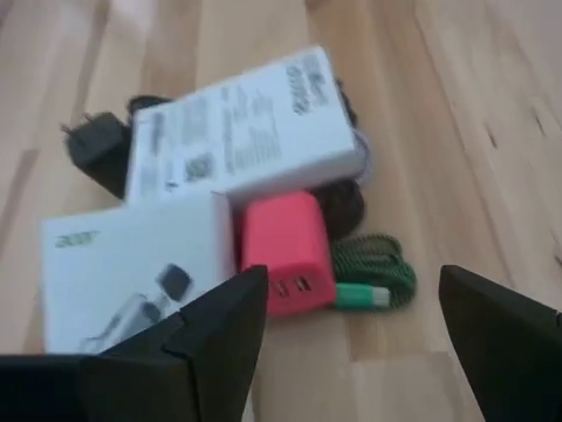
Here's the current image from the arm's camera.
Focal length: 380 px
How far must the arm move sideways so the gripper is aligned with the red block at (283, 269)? Left by 2.4 centimetres.
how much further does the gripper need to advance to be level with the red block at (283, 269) 3.0 centimetres.
